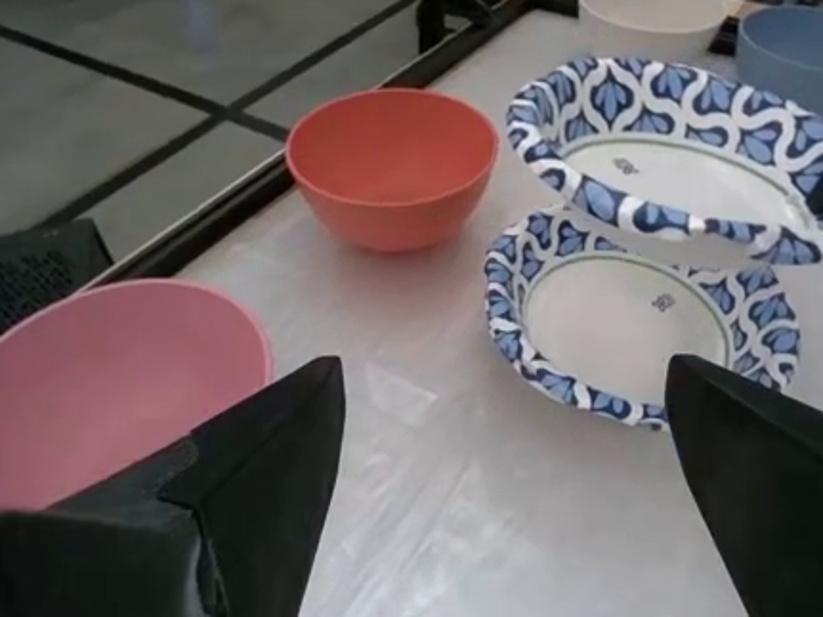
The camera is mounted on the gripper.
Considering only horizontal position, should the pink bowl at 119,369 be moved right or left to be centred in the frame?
right
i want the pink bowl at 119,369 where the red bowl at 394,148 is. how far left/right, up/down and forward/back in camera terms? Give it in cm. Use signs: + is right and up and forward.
(13.8, 15.7, 16.8)
